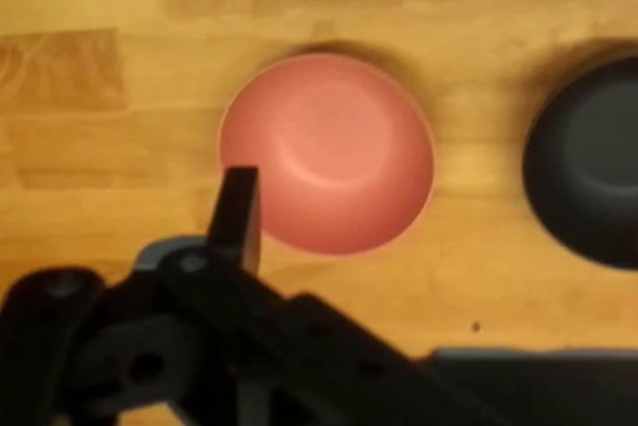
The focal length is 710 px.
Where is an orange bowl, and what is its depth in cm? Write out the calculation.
Location: (329, 143)
Edge pixels: (274, 63), (387, 243)
Span in the image = sqrt((387 - 274)^2 + (243 - 63)^2) = 213 px
Actual span ≈ 18.1 cm
Distance from the camera = focal length * actual span / span in the image = 710 * 18.1 / 213 = 60.3 cm
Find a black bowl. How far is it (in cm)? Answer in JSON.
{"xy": [631, 134], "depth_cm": 56.5}
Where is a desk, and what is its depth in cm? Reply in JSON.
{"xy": [470, 11], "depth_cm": 56.3}
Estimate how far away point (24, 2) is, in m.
0.636
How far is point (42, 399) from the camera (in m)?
0.085
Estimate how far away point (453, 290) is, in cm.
64.8
